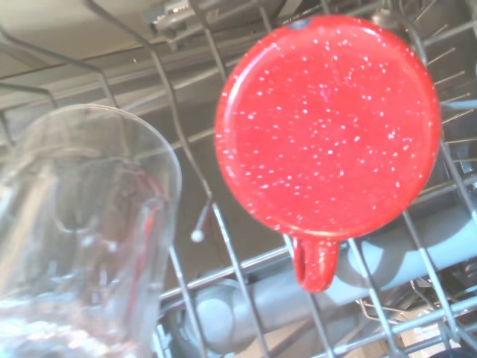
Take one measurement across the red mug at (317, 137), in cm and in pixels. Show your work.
Physical span ≈ 8.0 cm
Endpoints: (246, 210), (407, 48)
Apparent span = sqrt((407 - 246)^2 + (210 - 48)^2) = 228 px
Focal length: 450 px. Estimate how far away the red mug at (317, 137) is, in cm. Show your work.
Depth = focal length * physical span / apparent span = 450 * 8.0 / 228 = 15.8 cm
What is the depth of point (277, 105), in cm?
15.9
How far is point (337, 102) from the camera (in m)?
0.158
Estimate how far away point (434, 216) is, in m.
0.257
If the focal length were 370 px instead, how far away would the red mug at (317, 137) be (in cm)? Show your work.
Depth = focal length * physical span / apparent span = 370 * 8.0 / 228 = 13.0 cm
